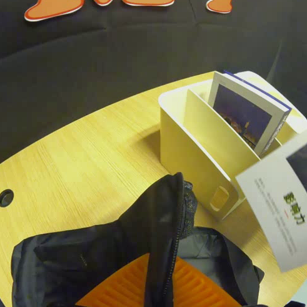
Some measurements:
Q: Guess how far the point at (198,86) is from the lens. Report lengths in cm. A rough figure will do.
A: Approximately 40 cm.
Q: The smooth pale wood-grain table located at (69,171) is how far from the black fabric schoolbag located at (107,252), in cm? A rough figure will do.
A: Approximately 26 cm.
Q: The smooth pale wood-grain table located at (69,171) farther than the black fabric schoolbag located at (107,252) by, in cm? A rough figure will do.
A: Approximately 18 cm.
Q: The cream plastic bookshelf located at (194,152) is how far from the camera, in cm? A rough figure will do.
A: Approximately 33 cm.
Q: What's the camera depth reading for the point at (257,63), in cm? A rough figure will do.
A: Approximately 86 cm.
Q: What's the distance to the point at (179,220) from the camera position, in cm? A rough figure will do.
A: Approximately 12 cm.
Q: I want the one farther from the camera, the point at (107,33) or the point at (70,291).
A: The point at (107,33).
